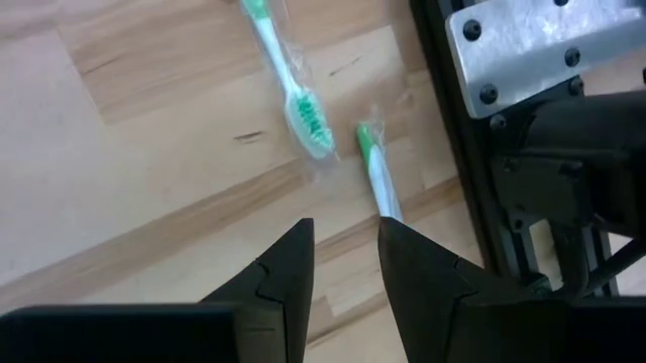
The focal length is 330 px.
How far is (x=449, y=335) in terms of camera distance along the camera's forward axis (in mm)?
62

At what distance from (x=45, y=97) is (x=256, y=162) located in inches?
3.44

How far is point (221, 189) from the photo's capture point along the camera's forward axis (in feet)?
0.50

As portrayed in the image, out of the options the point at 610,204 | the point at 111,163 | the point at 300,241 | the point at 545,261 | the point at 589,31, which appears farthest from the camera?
the point at 545,261

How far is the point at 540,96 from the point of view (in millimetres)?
159

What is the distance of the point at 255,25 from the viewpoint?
146mm

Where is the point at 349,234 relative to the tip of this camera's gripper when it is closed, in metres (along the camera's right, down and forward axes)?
(0.004, 0.011, 0.064)

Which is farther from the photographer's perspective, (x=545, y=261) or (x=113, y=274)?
(x=545, y=261)

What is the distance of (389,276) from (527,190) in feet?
0.28

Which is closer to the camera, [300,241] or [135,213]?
[300,241]

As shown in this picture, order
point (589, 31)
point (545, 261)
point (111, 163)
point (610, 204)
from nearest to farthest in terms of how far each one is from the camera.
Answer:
point (610, 204) → point (111, 163) → point (589, 31) → point (545, 261)

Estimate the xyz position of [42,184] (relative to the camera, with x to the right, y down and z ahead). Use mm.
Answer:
(-115, 2, 134)

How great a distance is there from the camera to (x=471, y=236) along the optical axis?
0.637 feet

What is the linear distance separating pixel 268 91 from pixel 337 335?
0.441 ft

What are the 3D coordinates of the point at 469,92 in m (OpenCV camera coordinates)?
(0.068, -0.040, 0.150)

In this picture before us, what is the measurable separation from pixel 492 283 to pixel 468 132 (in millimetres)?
115

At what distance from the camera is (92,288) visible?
0.14 m

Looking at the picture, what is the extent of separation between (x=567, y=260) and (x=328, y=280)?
15.0 centimetres

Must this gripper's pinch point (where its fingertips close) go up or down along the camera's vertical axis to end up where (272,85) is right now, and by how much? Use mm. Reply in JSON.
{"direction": "up", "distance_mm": 62}

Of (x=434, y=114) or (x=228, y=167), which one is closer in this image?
(x=228, y=167)

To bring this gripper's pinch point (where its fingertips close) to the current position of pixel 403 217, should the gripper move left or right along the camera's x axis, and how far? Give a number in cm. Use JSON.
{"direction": "right", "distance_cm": 3.4}

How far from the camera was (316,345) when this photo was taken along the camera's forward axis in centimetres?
17.8

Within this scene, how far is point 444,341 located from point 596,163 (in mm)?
94

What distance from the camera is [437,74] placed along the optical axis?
0.17 meters

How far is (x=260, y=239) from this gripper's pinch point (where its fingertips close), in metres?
0.07

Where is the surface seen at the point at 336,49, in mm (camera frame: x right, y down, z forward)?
(7, -62, 157)

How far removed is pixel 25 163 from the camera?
5.16 inches
